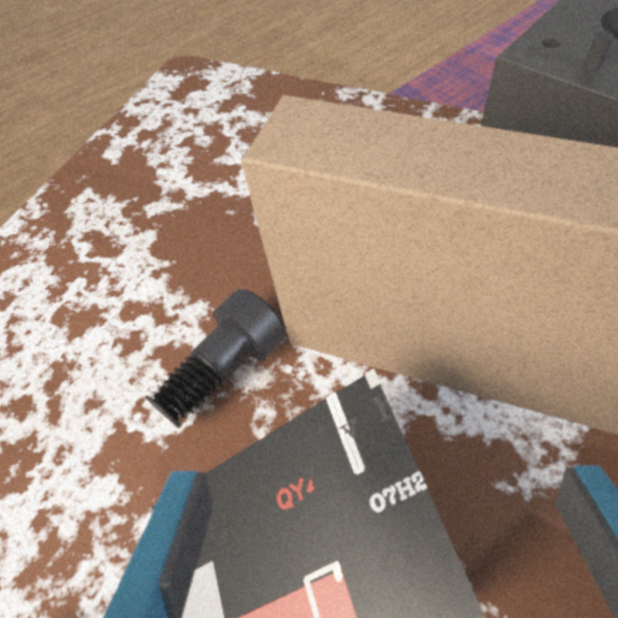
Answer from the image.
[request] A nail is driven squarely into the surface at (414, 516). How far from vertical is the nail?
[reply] ~30 deg
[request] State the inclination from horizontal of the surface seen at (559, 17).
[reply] ~0 deg
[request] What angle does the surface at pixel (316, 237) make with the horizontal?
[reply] ~90 deg
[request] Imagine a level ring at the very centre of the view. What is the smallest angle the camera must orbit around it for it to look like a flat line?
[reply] ~55 deg
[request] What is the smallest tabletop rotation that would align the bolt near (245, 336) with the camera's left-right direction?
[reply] ~50 deg
